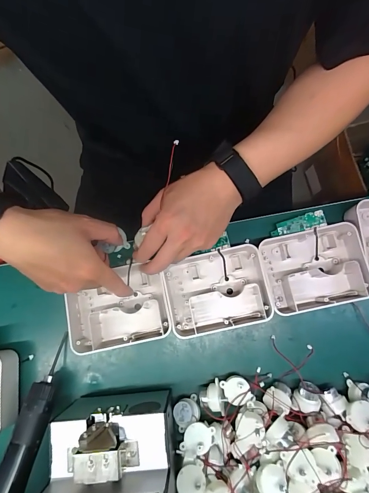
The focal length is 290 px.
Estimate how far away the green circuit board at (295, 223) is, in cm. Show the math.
Endpoints: (270, 232), (325, 218)
Physical size ≈ 7.7 cm
Size in pixels = sqrt((325 - 270)^2 + (232 - 218)^2) = 57 px
Distance from the camera = focal length * physical size / size in pixels = 290 * 7.7 / 57 = 39.2 cm
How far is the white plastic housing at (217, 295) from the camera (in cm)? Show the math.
Endpoints: (167, 301), (265, 280)
Physical size ≈ 13.2 cm
Size in pixels = sqrt((265 - 167)^2 + (301 - 280)^2) = 100 px
Distance from the camera = focal length * physical size / size in pixels = 290 * 13.2 / 100 = 38.3 cm
